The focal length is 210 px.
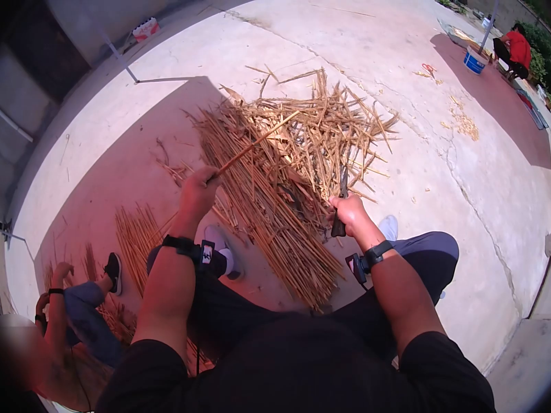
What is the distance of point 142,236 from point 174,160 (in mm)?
460

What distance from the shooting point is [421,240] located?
402 mm

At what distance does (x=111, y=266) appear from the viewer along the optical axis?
888 millimetres

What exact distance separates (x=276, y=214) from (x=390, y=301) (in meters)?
0.592

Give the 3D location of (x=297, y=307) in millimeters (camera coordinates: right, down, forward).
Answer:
(89, 419, 804)

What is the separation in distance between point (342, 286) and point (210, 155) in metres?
0.868

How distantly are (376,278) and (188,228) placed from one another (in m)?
0.394

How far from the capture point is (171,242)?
1.273 ft

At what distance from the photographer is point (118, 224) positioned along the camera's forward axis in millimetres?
1004

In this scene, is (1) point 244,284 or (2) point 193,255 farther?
(1) point 244,284

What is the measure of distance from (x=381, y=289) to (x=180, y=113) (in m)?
1.366

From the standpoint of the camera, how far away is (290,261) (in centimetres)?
78.6

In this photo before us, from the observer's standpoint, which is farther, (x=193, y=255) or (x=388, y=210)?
(x=388, y=210)

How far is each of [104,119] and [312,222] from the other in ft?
6.744

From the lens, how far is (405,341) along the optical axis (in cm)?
23.2

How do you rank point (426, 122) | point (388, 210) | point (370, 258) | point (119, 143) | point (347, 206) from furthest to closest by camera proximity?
point (119, 143) > point (426, 122) > point (388, 210) > point (347, 206) > point (370, 258)

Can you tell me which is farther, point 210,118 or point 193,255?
point 210,118

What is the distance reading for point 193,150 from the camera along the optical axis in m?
1.077

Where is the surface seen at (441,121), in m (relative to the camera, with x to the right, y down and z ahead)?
(1.048, -0.530, 0.947)

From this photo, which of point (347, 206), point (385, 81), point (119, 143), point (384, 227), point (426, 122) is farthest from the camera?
point (119, 143)

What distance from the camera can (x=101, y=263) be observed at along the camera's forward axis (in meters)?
0.951

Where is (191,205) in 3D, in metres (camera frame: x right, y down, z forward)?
(-0.174, -0.001, 0.418)

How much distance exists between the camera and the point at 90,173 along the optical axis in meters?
1.181
